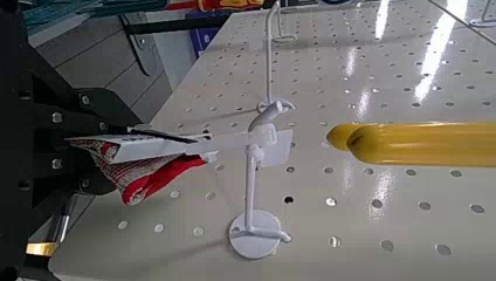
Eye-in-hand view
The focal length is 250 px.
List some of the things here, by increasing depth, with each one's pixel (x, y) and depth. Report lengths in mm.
yellow tool handle: [435, 144]; 66 mm
white metal hook: [254, 233]; 158 mm
white metal hook: [287, 105]; 257 mm
white metal hook: [282, 38]; 419 mm

